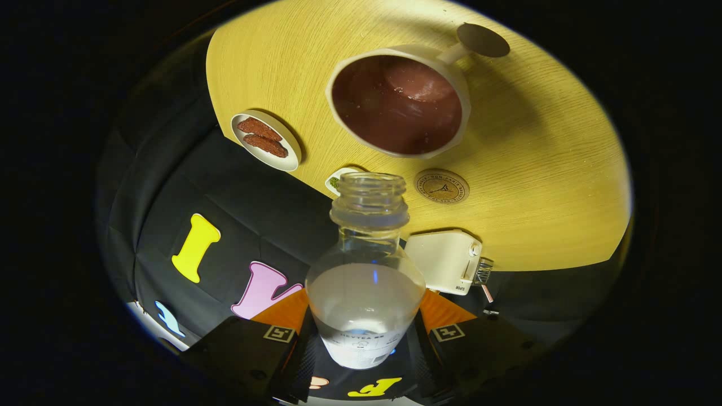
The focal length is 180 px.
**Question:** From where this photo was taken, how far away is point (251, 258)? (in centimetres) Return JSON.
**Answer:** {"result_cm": 54.8}

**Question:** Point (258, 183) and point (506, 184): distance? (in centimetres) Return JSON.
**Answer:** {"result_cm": 74.2}

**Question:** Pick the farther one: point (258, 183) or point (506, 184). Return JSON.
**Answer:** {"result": "point (258, 183)"}

